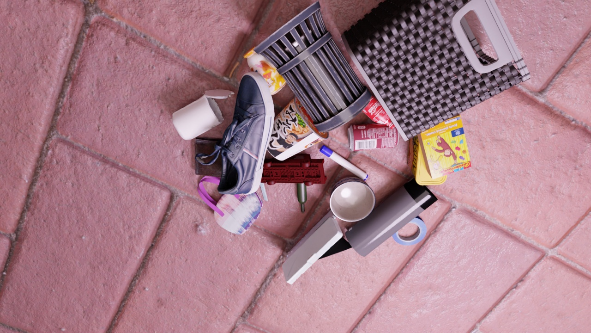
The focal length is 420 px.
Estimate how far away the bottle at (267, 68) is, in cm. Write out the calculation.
Edge pixels: (248, 51), (280, 90)
True size: about 11.3 cm
Size in the image = sqrt((280 - 248)^2 + (90 - 51)^2) = 50 px
Depth = focal length * true size / size in the image = 420 * 11.3 / 50 = 94.9 cm
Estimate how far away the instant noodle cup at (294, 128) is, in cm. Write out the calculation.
Edge pixels: (270, 154), (310, 117)
True size: about 12.7 cm
Size in the image = sqrt((310 - 270)^2 + (154 - 117)^2) = 54 px
Depth = focal length * true size / size in the image = 420 * 12.7 / 54 = 98.8 cm
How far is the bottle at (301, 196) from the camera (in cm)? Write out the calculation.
Edge pixels: (301, 183), (302, 212)
True size: about 7.7 cm
Size in the image = sqrt((302 - 301)^2 + (212 - 183)^2) = 29 px
Depth = focal length * true size / size in the image = 420 * 7.7 / 29 = 111.5 cm
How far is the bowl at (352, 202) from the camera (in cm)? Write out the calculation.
Edge pixels: (329, 199), (375, 199)
True size: about 11.8 cm
Size in the image = 375 - 329 = 46 px
Depth = focal length * true size / size in the image = 420 * 11.8 / 46 = 107.7 cm
